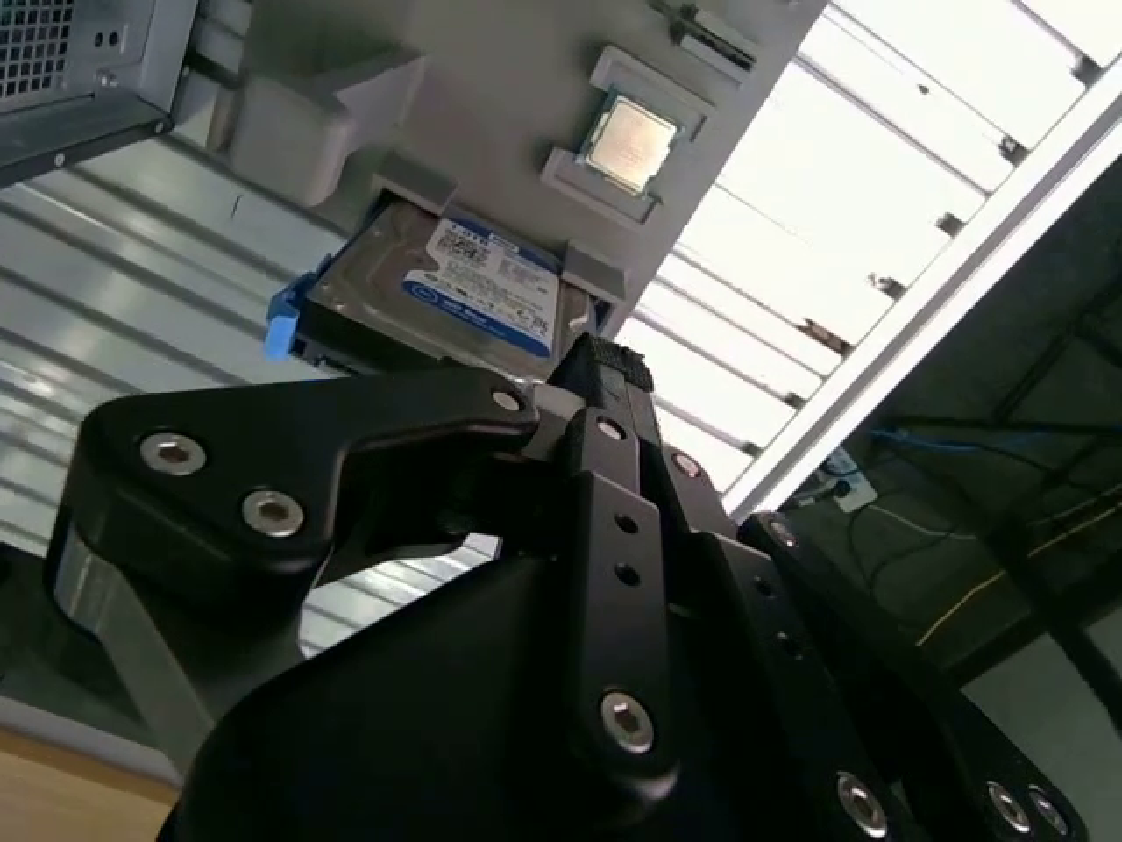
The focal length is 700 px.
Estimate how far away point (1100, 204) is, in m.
1.122
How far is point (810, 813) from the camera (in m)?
0.065
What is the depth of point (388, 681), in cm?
6.7
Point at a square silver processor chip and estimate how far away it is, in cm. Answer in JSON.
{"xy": [633, 139], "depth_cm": 31.0}
